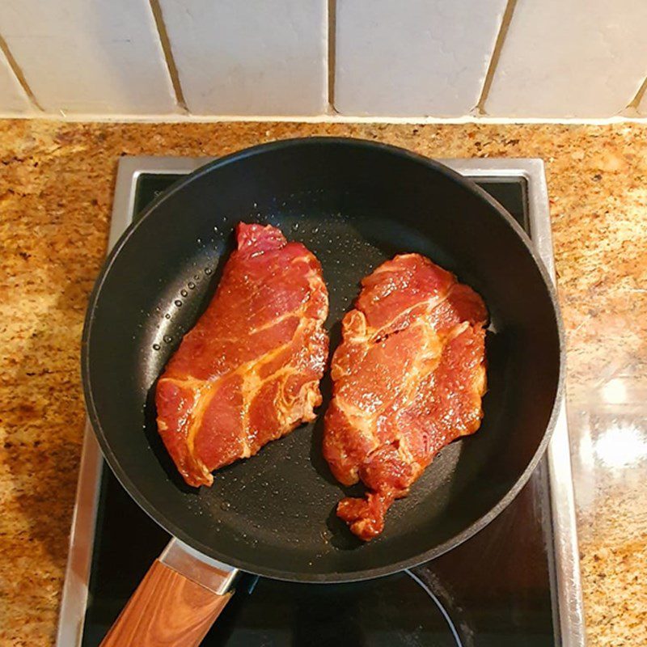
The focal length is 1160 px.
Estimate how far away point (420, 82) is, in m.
0.750
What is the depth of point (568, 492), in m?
0.699
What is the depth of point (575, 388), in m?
0.729
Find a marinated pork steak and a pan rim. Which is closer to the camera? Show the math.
Marinated pork steak: pixel (401, 382), depth ≈ 72.1 cm
Pan rim: pixel (285, 573), depth ≈ 63.4 cm
Comparison: 63.4 < 72.1
Answer: pan rim
